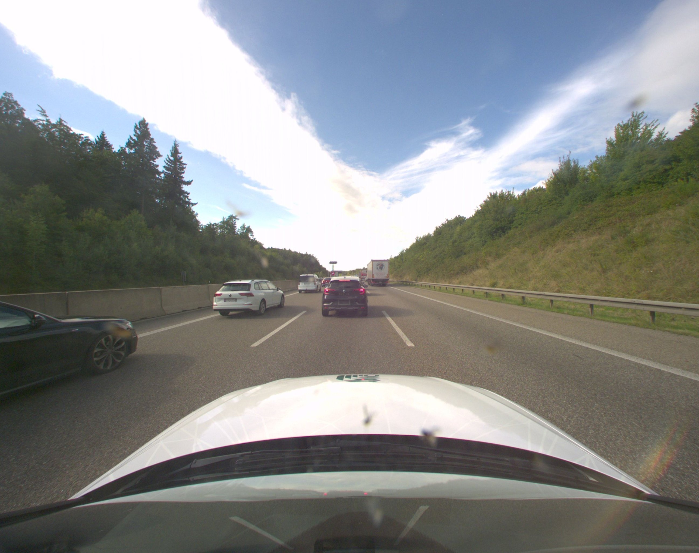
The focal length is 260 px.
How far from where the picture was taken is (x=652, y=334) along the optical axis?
253 inches

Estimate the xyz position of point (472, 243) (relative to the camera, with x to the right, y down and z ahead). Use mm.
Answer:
(19680, -5224, 43489)

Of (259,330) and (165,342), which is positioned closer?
(165,342)

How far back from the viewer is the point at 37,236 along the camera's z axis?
2452cm

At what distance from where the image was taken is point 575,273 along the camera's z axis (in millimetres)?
16364

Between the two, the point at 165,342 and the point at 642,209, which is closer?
the point at 165,342

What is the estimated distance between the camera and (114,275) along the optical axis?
105ft

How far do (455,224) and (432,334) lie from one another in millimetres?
61781

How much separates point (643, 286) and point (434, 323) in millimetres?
10286

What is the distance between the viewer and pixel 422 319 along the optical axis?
928 centimetres

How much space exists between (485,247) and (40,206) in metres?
55.1

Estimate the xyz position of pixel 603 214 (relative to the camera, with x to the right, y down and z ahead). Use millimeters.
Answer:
(20266, -4855, 21261)

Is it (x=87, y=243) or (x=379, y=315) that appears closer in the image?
(x=379, y=315)

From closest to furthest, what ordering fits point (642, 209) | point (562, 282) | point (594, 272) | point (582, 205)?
point (594, 272) < point (562, 282) < point (642, 209) < point (582, 205)

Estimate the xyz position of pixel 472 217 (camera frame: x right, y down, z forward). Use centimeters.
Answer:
(2736, -1312, 6057)

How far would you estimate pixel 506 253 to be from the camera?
97.0ft

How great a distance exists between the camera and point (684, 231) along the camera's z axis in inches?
525

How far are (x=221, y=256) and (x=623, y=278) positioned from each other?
77.4m

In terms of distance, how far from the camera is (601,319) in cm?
893

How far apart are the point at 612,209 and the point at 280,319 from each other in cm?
2713

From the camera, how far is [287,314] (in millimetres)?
10767

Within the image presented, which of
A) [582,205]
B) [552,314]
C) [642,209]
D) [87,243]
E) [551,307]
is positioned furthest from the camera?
[87,243]

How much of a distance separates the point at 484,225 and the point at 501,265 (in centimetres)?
2155
